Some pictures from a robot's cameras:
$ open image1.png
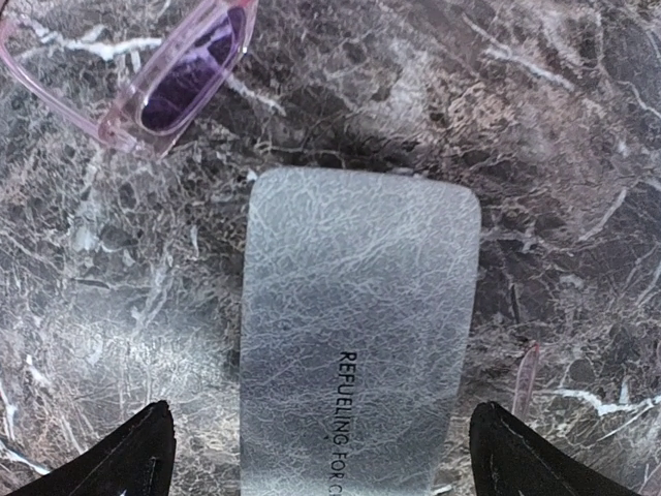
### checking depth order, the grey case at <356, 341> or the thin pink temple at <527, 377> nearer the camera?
The grey case.

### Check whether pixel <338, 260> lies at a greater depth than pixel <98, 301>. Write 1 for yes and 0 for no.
0

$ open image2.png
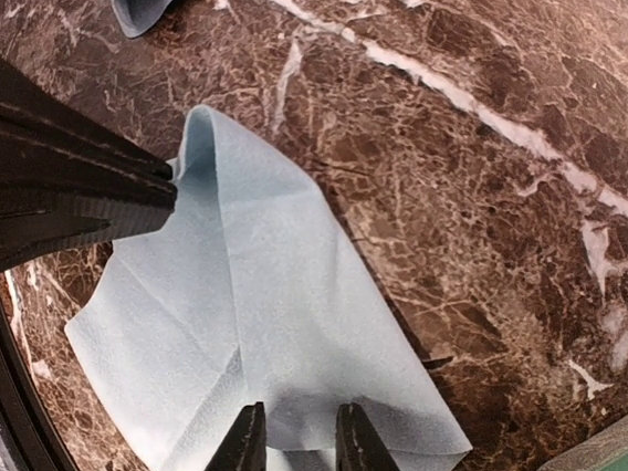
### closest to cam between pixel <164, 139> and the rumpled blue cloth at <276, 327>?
The rumpled blue cloth at <276, 327>.

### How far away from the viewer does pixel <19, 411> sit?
5.2 inches.

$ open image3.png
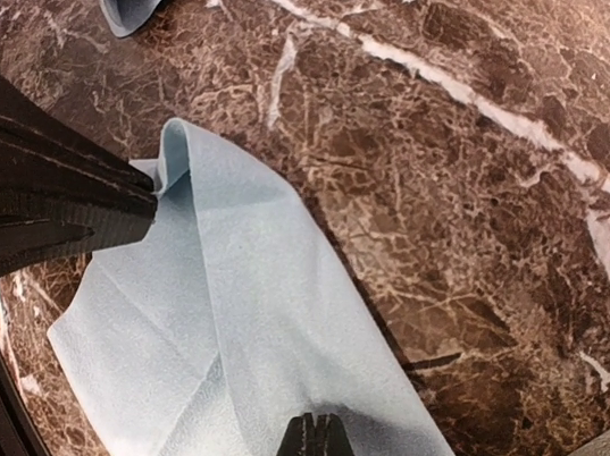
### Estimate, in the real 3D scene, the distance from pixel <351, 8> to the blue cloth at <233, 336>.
4.3 inches.

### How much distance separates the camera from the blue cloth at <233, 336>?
4.1 inches.

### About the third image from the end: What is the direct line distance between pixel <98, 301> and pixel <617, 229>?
9.2 inches.

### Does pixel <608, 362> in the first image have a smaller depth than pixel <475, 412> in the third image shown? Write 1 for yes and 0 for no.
0

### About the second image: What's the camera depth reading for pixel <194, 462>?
4.1 inches.

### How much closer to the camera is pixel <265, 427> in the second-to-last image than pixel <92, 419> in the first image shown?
1.3 inches.

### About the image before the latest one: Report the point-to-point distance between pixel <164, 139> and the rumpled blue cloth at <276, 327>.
3.0 inches.

